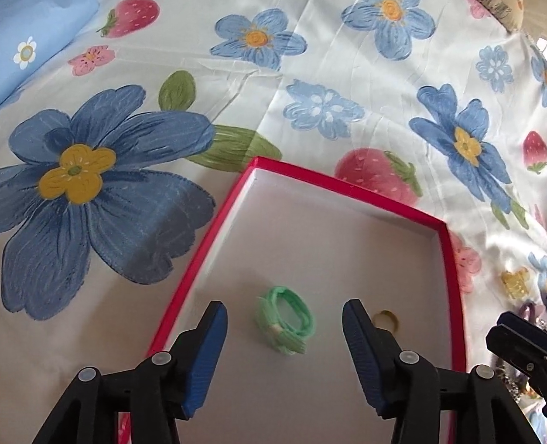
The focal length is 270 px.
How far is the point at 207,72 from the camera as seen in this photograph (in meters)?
0.314

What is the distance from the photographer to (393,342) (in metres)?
0.079

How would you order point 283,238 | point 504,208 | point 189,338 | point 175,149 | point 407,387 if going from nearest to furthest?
point 407,387, point 189,338, point 283,238, point 175,149, point 504,208

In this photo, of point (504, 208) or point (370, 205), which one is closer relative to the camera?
point (370, 205)

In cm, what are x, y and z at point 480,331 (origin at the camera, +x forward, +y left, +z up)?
(20.1, -21.3, -11.0)

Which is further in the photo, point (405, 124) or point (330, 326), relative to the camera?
point (405, 124)

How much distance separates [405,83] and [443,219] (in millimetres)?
271

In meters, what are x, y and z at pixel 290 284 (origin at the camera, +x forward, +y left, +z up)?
(0.200, -0.013, -0.047)

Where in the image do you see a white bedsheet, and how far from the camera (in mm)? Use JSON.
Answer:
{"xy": [324, 26], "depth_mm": 347}

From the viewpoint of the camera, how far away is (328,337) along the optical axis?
17.6 cm

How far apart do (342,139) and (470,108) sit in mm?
342

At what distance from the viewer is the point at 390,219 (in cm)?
25.7

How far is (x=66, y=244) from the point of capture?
6.53 inches

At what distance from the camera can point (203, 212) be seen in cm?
22.0

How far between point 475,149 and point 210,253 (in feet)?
1.728

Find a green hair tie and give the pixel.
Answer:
(285, 323)

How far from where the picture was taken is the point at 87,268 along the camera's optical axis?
16.2 cm

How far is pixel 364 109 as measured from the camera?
0.353 metres

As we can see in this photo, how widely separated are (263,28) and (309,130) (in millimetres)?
200

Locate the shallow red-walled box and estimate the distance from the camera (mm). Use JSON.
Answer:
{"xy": [237, 259], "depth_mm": 206}
